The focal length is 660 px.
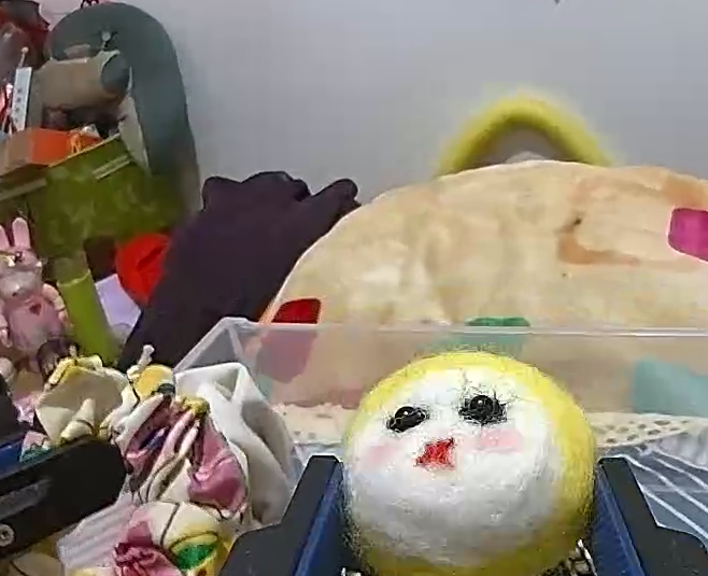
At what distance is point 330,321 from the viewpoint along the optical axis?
67.1cm

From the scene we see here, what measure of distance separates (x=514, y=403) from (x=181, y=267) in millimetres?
752

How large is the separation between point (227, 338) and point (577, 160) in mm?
1272

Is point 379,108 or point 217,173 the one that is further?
point 217,173

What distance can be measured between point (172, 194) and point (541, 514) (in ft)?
5.926

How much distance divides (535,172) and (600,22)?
0.729m

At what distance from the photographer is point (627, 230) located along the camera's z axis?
649 mm

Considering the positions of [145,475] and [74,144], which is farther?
[74,144]

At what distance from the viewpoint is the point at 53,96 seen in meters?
1.660

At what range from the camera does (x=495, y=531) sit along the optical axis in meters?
0.099

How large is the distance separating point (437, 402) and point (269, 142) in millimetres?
1689

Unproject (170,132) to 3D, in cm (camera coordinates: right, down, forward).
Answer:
(-49.0, -40.5, 168.1)

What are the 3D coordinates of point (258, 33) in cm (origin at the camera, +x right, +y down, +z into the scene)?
(-25.7, -64.0, 160.0)

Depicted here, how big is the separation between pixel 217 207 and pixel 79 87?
39.57 inches

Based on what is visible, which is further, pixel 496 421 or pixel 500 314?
pixel 500 314

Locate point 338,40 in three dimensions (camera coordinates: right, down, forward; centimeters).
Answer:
(-5.1, -59.4, 153.2)

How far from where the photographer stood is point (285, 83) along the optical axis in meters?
1.638

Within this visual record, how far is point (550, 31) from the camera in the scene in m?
1.331

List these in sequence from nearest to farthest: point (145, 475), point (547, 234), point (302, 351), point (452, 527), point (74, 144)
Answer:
point (452, 527)
point (145, 475)
point (302, 351)
point (547, 234)
point (74, 144)

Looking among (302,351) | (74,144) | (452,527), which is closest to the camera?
(452,527)

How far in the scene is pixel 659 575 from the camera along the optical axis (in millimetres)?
75

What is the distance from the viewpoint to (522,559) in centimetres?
10.0

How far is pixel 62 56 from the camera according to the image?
168.0 centimetres
